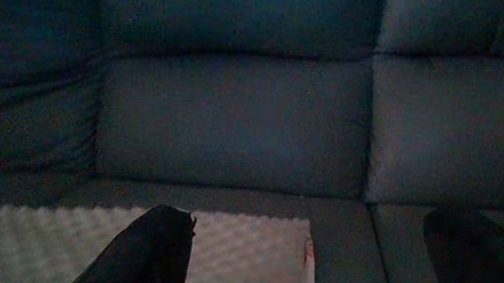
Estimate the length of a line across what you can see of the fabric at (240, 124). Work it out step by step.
Physical size ≈ 49.4 cm
Edges: (100, 118), (369, 130)
Size in pixels = √((369 − 100)² + (130 − 118)²) = 269 px
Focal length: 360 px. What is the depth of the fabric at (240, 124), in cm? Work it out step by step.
Distance = focal length × physical size / size in pixels = 360 × 49.4 / 269 = 66.1 cm
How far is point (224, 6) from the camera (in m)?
0.596
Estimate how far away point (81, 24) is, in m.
0.635
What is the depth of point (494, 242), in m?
0.077
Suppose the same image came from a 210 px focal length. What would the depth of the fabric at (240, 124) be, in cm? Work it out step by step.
Distance = focal length × physical size / size in pixels = 210 × 49.4 / 269 = 38.6 cm
